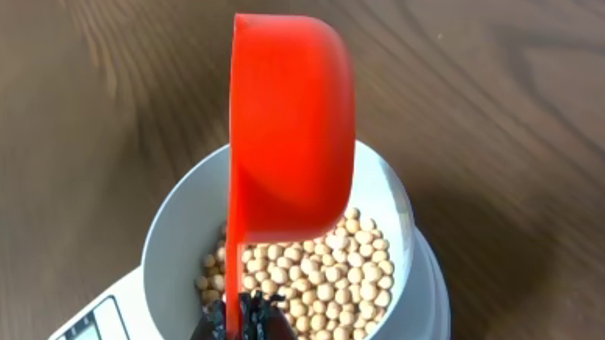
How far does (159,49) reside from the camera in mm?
473

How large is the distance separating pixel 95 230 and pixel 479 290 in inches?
10.23

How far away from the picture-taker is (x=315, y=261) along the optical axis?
0.244m

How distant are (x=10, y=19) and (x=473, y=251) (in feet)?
2.049

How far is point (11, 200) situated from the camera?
0.408 meters

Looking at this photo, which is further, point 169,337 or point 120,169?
point 120,169

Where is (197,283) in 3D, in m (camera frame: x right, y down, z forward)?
(-0.053, 0.057, 0.251)

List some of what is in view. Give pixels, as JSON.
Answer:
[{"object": "red scoop", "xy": [290, 127]}]

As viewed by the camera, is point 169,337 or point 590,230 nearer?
point 169,337

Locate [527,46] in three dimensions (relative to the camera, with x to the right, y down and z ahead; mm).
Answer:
(143, -80, 350)

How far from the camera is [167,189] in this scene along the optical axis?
1.196 ft

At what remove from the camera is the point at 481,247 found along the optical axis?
28.0 cm

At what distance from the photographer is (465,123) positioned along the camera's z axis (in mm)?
328

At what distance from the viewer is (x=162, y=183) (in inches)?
14.58

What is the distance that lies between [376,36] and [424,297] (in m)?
0.227

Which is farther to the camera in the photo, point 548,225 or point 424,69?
point 424,69

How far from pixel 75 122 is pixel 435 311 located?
0.357 meters

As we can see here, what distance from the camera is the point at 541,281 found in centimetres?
26.3
